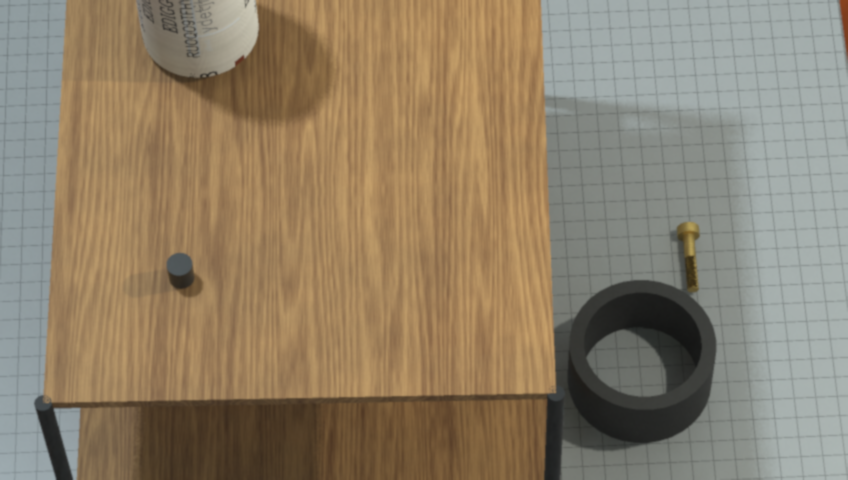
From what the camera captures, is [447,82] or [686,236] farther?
[686,236]

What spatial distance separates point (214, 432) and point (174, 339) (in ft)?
0.481

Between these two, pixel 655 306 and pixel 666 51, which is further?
pixel 666 51

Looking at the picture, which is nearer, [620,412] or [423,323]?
[423,323]

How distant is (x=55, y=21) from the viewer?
83.18 inches

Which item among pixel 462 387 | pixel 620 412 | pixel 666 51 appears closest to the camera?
pixel 462 387

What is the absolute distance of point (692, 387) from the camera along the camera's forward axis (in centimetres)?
190.4

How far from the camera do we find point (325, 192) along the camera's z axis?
5.545 feet

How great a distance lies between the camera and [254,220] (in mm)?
1682

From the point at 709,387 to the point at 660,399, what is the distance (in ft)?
0.160

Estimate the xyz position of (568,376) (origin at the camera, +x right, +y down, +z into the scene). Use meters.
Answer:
(0.094, 0.089, 1.950)

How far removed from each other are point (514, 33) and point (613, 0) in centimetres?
38.3

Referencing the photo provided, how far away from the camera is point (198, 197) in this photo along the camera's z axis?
5.545ft

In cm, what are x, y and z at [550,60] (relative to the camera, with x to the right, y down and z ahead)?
(8.9, -12.6, 208.9)

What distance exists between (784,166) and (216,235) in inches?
20.35

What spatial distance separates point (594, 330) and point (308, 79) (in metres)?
0.326

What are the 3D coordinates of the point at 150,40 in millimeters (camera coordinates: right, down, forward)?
(-157, -115, 1712)

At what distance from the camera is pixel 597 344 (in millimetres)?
1975

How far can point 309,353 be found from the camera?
1.639 meters

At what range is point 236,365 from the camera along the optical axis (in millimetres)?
1636

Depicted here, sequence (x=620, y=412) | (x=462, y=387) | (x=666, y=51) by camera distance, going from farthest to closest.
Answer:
(x=666, y=51) > (x=620, y=412) > (x=462, y=387)

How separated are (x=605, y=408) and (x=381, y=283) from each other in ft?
0.983

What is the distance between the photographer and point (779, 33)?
2097 mm
